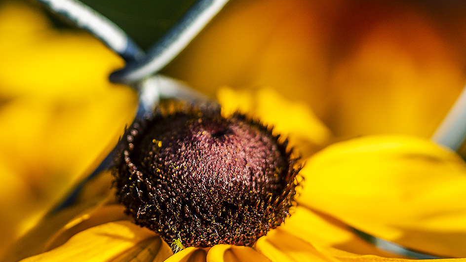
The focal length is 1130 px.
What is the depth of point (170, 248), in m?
0.116
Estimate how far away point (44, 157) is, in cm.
16.9
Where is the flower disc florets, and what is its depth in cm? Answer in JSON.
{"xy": [205, 176], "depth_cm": 11.8}
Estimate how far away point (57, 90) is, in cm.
17.6
